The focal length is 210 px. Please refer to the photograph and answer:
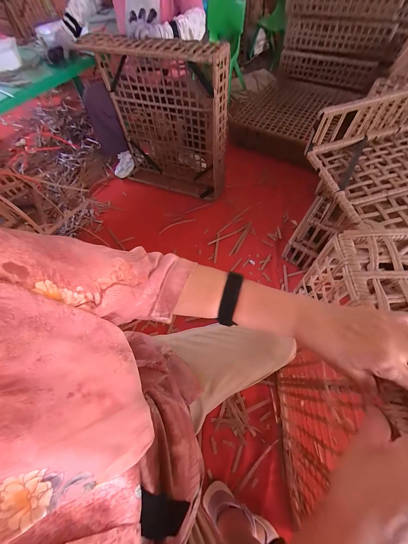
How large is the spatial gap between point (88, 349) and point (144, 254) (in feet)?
0.434

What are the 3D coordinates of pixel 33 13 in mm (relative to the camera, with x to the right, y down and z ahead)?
(-1228, -1861, 1486)

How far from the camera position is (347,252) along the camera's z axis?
32.4cm

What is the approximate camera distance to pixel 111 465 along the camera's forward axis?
17.1 cm

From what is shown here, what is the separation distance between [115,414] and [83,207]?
131.1 centimetres

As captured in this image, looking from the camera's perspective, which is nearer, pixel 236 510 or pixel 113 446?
pixel 113 446

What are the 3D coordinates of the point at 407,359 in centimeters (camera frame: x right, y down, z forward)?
(21.2, 9.1, 21.6)

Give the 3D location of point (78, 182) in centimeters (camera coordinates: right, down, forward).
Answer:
(-79.7, -57.0, 131.3)

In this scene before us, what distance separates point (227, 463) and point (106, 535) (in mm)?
759

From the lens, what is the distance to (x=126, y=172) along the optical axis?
1.367 m

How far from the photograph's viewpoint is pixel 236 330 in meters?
0.419

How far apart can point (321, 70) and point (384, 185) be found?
1.438m

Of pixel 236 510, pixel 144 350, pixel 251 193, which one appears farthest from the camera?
pixel 251 193

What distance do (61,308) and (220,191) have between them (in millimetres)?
1180

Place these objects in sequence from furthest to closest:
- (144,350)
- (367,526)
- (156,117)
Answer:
(156,117) > (144,350) > (367,526)

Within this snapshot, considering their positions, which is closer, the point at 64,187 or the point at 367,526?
the point at 367,526

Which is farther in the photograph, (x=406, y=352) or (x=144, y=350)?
(x=144, y=350)

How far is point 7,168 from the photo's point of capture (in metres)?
1.001

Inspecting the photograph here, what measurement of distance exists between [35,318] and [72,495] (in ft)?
0.442

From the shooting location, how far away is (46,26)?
1.043m

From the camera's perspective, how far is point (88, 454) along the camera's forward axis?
15.9 centimetres

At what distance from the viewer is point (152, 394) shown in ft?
1.055

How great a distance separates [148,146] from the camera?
1268 millimetres
